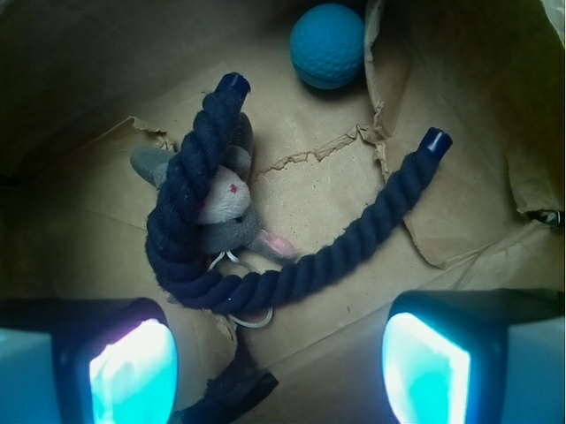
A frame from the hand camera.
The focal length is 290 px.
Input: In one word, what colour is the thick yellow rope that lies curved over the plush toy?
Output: Blue
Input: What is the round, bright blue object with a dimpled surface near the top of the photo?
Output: a ball
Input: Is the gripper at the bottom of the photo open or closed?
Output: It is open
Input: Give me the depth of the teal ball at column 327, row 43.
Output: Roughly 12.9 centimetres.
